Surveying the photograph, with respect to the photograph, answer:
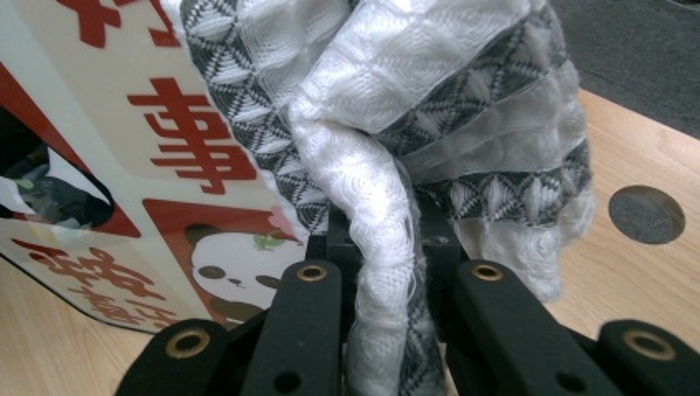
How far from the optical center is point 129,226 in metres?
0.175

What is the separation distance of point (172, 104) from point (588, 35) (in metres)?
1.422

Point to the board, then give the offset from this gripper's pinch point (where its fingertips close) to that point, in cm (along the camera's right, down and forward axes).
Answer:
(139, 190), offset (-9.7, -1.0, 3.8)

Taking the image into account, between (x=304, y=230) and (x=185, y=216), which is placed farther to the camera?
(x=185, y=216)

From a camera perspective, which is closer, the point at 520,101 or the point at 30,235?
the point at 520,101

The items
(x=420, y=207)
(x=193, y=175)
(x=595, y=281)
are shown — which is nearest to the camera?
(x=420, y=207)

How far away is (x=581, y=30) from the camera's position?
116.7cm

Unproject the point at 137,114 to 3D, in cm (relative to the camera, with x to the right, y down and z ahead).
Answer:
(-7.1, -2.8, 11.9)

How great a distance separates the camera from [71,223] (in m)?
0.184

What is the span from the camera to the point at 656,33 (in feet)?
3.647

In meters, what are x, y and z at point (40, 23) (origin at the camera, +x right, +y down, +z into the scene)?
(-0.087, -0.049, 0.101)

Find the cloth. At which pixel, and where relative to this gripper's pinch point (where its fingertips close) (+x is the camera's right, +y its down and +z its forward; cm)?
(413, 124), offset (0.5, -2.2, -3.7)

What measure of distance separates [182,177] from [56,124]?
48mm

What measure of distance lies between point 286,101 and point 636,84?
4.371 feet

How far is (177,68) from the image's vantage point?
0.103m

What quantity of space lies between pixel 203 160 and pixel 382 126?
0.082 m

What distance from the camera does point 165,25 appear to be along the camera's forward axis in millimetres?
87

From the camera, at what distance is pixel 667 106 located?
1002mm

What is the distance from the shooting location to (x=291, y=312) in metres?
0.061
